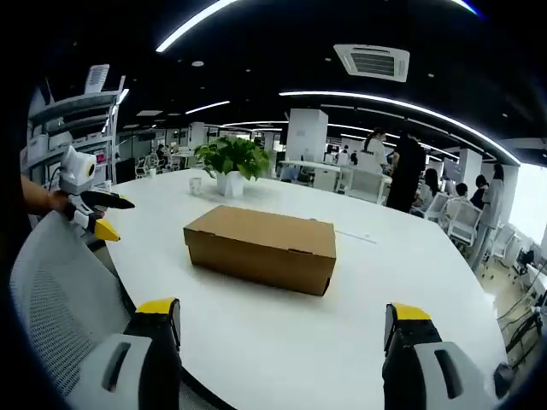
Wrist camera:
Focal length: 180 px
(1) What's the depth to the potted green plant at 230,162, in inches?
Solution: Looks like 28.5 in.
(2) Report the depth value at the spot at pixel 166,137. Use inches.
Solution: 212.3 in.
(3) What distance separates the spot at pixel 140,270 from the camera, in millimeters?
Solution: 301 mm.
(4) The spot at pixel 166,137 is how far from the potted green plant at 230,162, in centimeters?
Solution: ~693.9 cm
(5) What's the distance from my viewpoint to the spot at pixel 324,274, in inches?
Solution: The spot at pixel 324,274 sits about 11.7 in away.
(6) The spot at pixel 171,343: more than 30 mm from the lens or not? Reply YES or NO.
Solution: YES
